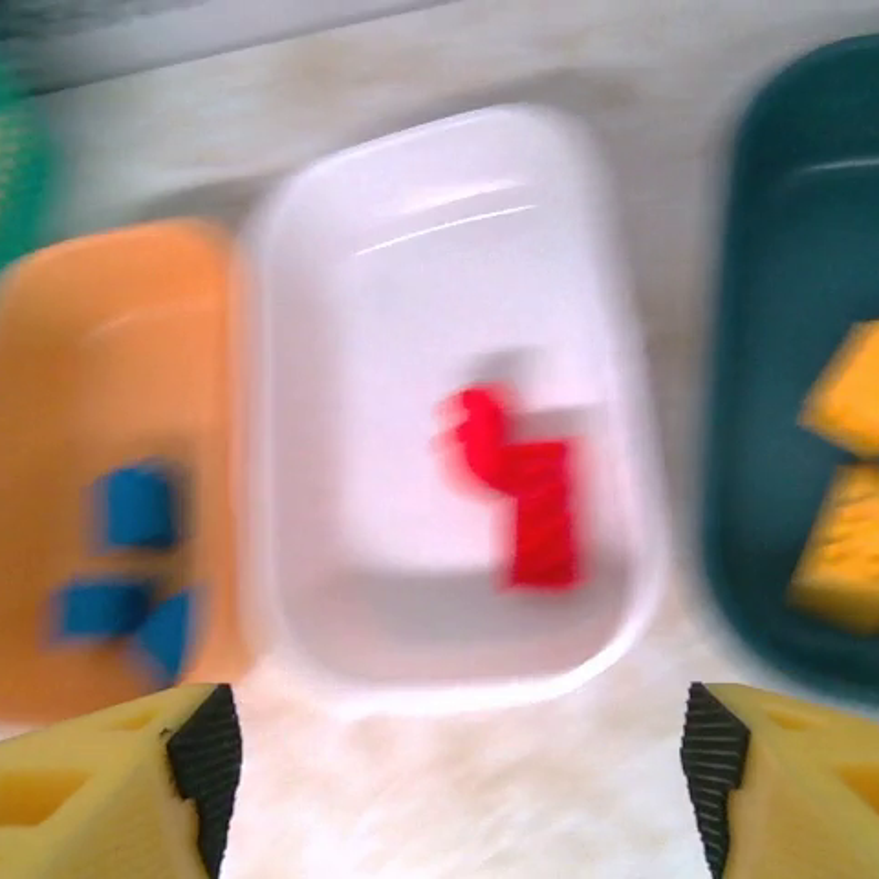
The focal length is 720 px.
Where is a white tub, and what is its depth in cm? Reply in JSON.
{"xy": [436, 257], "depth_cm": 37.4}
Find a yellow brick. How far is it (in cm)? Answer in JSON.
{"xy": [872, 535], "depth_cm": 26.8}
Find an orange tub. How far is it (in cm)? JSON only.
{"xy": [99, 365], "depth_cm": 42.5}
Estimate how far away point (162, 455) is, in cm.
40.3
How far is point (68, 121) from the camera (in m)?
0.497
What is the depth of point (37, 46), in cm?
47.3
